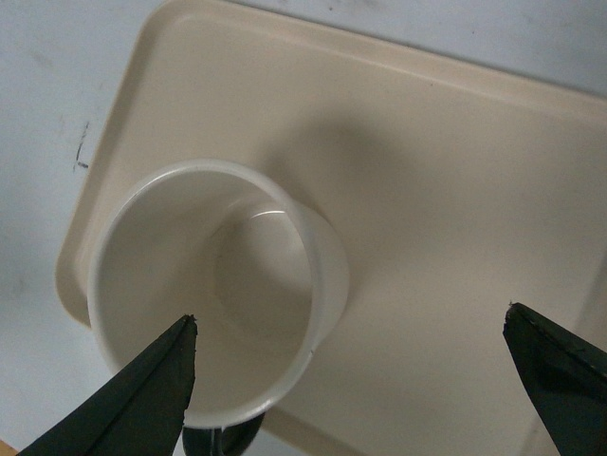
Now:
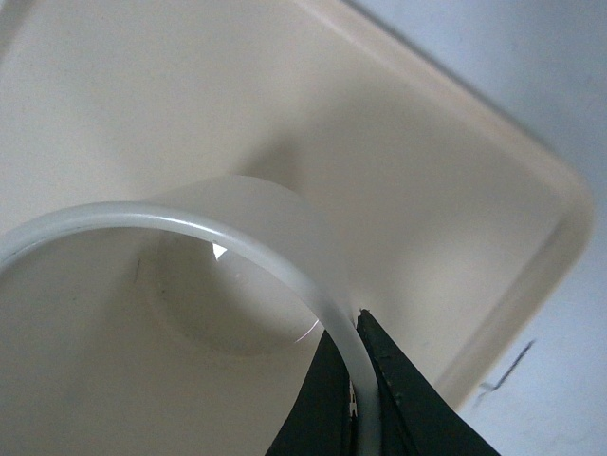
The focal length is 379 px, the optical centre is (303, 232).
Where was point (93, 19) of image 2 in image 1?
[157, 119]
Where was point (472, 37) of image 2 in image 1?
[467, 22]
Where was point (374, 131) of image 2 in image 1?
[401, 130]
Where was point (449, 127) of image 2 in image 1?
[471, 104]
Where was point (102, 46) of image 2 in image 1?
[166, 135]
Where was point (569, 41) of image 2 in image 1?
out of view
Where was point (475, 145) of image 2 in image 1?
[504, 111]
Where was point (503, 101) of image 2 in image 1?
[517, 64]
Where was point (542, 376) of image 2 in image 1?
out of view
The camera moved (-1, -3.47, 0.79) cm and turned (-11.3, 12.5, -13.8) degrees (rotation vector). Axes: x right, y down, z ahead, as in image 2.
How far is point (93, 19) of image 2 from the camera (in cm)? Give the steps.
In image 1: (157, 119)
Lens distortion: small
Without the rotation = (157, 119) rotated by (11.3, -12.5, 13.8) degrees = (81, -39)
Disparity in y = -39 - 19 = -58 px
Pixels from centre = -39 - 232 = -271 px
Depth = (focal length × move down - pixels from centre × move ahead) / disparity = (379 × (-3.47) - (-271) × 0.79) / (-58) = (-1315.13 - (-214.09)) / (-58) = -1101.04 / (-58) = 19.0 cm
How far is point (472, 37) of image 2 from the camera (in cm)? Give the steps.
In image 1: (467, 22)
Lens distortion: small
Without the rotation = (467, 22) rotated by (11.3, -12.5, 13.8) degrees = (445, -24)
Disparity in y = -24 - 37 = -61 px
Pixels from centre = -24 - 232 = -256 px
Depth = (focal length × move down - pixels from centre × move ahead) / disparity = (379 × (-3.47) - (-256) × 0.79) / (-61) = (-1315.13 - (-202.24)) / (-61) = -1112.89 / (-61) = 18.2 cm
